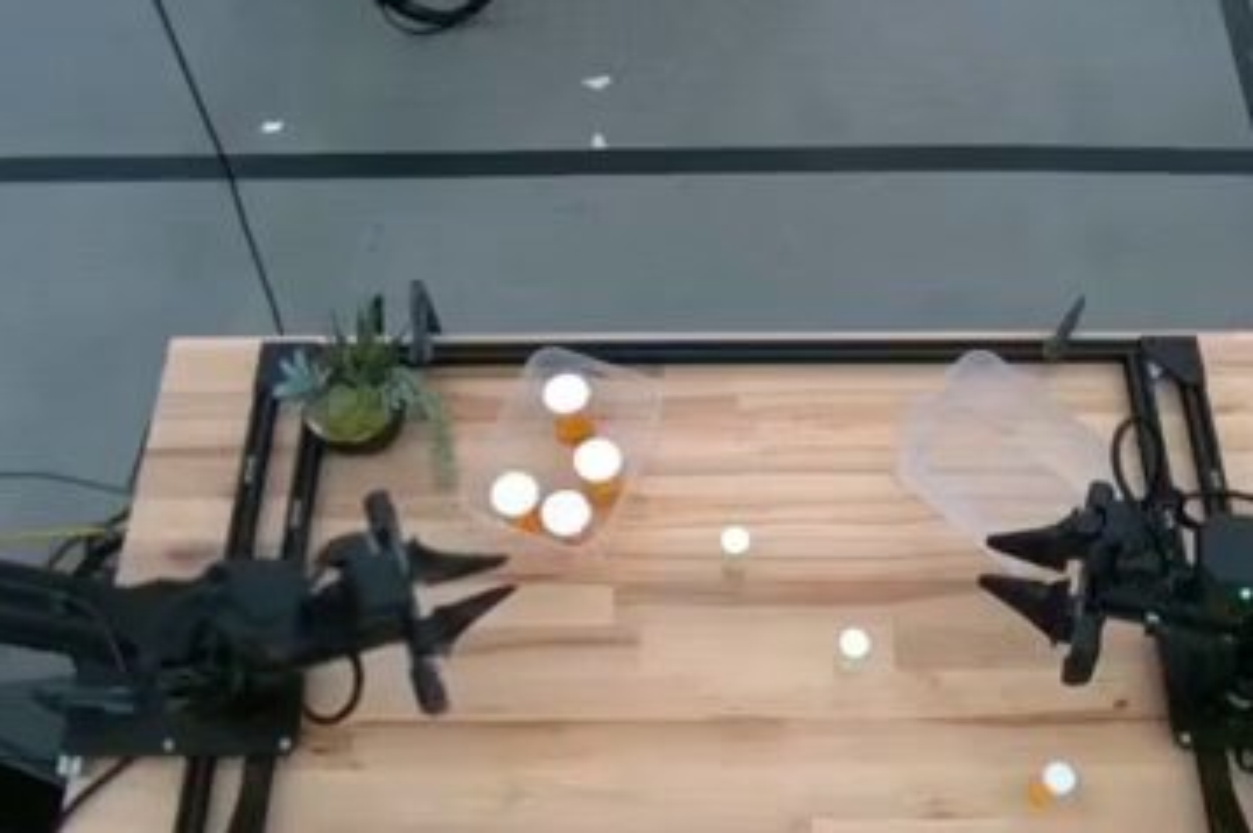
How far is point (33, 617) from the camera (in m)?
0.807
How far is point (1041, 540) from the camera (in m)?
0.939
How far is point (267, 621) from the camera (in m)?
0.779
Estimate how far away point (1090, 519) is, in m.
0.931
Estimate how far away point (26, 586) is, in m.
0.810
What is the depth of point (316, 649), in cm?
86.0
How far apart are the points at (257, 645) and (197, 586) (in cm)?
5.9
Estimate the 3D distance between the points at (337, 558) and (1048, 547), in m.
0.574
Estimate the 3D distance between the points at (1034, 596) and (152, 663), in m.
0.689
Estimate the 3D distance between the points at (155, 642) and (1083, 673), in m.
0.704
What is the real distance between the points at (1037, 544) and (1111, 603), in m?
0.083
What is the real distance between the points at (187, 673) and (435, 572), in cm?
19.8
